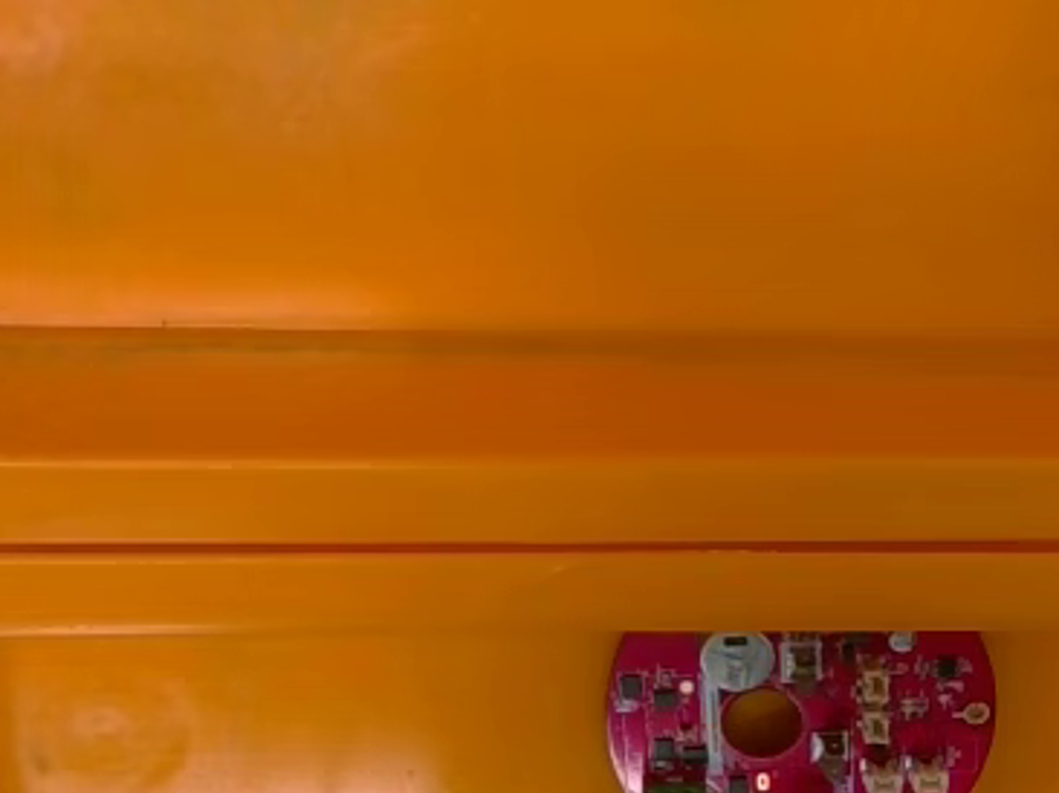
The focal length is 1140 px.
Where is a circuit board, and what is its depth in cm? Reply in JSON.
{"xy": [704, 745], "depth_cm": 27.5}
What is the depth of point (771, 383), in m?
0.226
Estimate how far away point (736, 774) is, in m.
0.278
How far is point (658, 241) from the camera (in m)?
0.237
